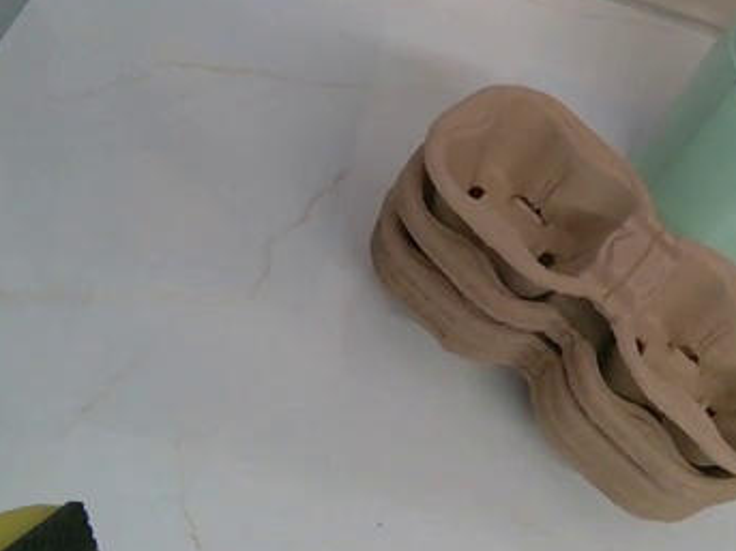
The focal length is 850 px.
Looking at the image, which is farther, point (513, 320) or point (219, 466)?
point (219, 466)

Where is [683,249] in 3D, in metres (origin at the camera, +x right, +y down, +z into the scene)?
(0.150, -0.012, 0.386)

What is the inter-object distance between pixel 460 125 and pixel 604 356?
0.121 meters

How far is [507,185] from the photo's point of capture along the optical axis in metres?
0.419

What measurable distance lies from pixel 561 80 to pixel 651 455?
0.977ft

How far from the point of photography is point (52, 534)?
94 millimetres

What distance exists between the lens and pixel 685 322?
0.398 meters

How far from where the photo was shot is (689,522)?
0.429 metres

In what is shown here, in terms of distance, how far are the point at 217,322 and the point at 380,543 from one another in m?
0.135

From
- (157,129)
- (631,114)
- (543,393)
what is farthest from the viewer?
(631,114)

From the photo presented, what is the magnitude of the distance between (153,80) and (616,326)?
308 millimetres

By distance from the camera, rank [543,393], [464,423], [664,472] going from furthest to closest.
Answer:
[464,423]
[543,393]
[664,472]

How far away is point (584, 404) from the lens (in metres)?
0.360

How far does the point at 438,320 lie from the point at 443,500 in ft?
0.297

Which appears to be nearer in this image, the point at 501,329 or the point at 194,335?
the point at 501,329

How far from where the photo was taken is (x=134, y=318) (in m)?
0.437

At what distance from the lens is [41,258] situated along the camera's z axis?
0.444 meters

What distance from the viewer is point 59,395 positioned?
1.360 feet

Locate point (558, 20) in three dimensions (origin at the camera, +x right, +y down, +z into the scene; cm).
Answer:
(13.6, -18.3, 58.4)

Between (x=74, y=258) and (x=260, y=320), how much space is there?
0.097 m

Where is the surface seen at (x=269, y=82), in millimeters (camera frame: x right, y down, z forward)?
(-58, -116, 516)

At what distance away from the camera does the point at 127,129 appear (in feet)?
1.592

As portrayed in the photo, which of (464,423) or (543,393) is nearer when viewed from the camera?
(543,393)
